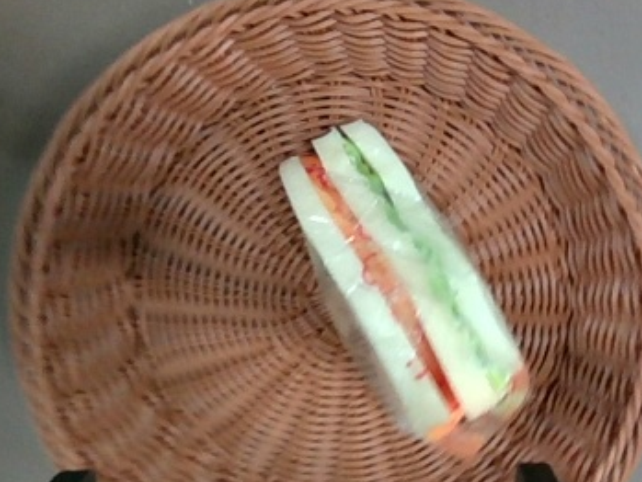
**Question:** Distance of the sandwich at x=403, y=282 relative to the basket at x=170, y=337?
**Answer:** 15.3 centimeters.

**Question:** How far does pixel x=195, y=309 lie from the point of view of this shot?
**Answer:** 36.3 centimeters.

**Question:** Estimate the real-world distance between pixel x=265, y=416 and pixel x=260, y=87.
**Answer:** 16.3 centimeters.

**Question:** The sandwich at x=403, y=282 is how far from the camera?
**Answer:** 26.2 centimeters.

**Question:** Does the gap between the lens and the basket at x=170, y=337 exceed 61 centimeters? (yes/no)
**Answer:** No.

